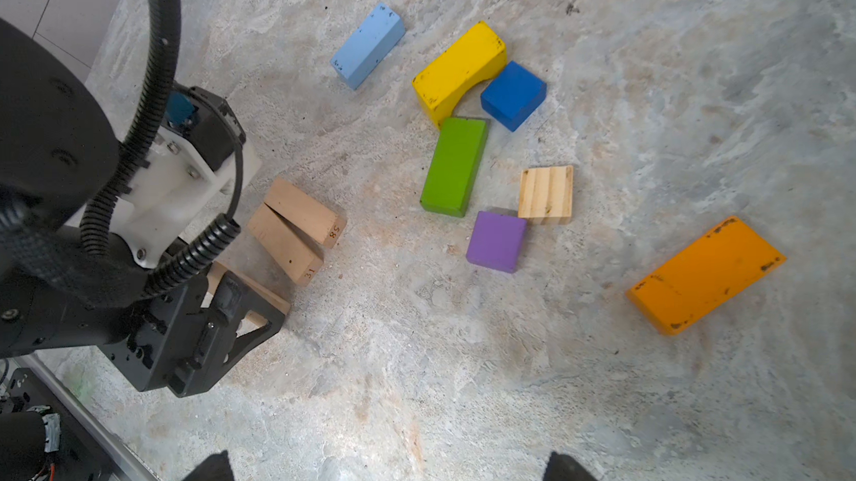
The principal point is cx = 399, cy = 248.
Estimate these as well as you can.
Query: vector from the fingertips to the green bar, camera axes (x right, y down, z forward), in centimetres?
Result: (5.1, -13.4, 13.7)
